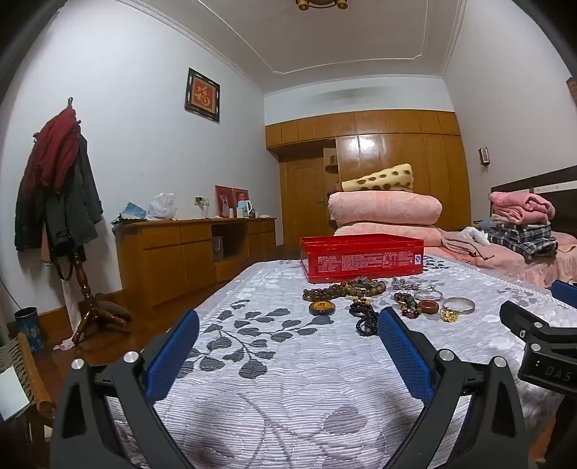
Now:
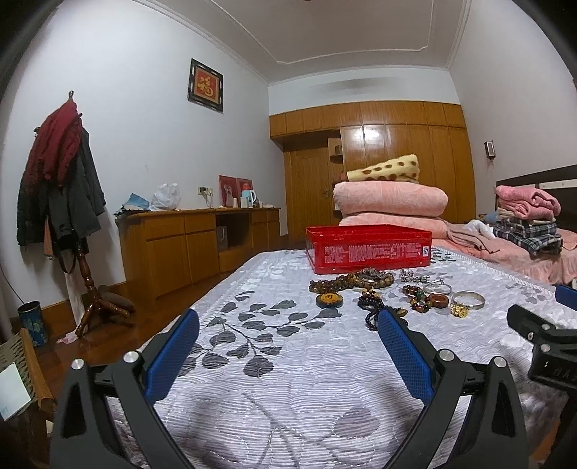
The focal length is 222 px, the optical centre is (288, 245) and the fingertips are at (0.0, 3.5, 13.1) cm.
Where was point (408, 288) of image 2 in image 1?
[399, 295]
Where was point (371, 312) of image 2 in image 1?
[361, 319]
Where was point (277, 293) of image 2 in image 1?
[272, 301]
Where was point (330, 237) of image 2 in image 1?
[323, 247]
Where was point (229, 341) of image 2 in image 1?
[226, 346]
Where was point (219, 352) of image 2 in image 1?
[216, 356]
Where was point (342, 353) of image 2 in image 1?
[332, 356]
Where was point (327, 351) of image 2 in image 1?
[318, 355]
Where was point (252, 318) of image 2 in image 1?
[247, 324]
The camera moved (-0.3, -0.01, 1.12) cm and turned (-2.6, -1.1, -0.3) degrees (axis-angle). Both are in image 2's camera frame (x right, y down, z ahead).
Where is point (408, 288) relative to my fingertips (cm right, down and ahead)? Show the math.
Match in image 1: (399, 295)
Lens distortion: too large to triangulate
Estimated depth ≈ 26.8 cm
Right of the camera ≈ 16.5 cm
Down from the camera ≈ 5.8 cm
Offset = (right, down, depth) − fingertips = (16.5, 5.8, 26.8) − (0.0, 3.5, 13.1) = (16.5, 2.3, 13.7) cm
Is that point where the fingertips would close? no
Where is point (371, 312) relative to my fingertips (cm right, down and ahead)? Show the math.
Match in image 1: (361, 319)
Lens distortion: small
With the camera's turn undone = (361, 319) rotated by (2.6, 1.1, 0.3) degrees = (364, 309)
Shift in x = 364 − 371 = -7 px, too small to triangulate
Estimated depth ≈ 20.8 cm
Right of the camera ≈ 8.4 cm
Down from the camera ≈ 6.8 cm
Offset = (right, down, depth) − fingertips = (8.4, 6.8, 20.8) − (0.0, 3.5, 13.1) = (8.4, 3.3, 7.7) cm
Is that point where the fingertips would close? no
